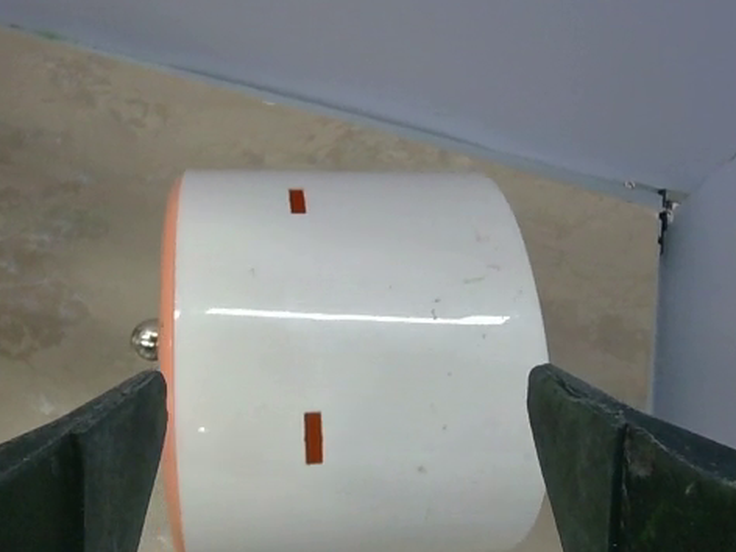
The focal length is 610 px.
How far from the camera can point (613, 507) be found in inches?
3.98

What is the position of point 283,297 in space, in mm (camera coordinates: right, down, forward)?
(-37, 9, 263)

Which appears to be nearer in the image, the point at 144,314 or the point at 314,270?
the point at 314,270

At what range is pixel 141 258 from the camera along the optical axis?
534 mm

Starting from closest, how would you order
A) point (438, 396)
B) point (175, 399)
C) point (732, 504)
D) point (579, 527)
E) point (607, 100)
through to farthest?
point (732, 504) < point (579, 527) < point (175, 399) < point (438, 396) < point (607, 100)

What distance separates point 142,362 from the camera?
0.495m

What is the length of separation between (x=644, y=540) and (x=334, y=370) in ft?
0.574

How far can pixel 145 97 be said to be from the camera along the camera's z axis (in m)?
0.608

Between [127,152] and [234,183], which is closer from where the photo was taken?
[234,183]

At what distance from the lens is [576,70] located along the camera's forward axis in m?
0.551

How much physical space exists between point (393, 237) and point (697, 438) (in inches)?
7.89

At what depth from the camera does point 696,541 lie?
0.253 ft

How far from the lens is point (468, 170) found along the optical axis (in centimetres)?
62.0

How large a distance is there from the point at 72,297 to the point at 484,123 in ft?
1.386

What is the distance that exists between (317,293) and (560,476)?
157 millimetres

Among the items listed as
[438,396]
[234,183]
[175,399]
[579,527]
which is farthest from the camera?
[234,183]

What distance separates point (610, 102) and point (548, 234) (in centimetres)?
13.1

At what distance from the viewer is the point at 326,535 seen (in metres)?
0.266

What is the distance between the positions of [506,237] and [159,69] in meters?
0.470

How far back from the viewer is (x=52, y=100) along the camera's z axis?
1.945ft

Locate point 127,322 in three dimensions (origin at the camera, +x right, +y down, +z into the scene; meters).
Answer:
(-0.204, 0.039, 0.508)

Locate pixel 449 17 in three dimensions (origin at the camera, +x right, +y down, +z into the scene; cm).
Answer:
(6.9, -21.8, 53.2)
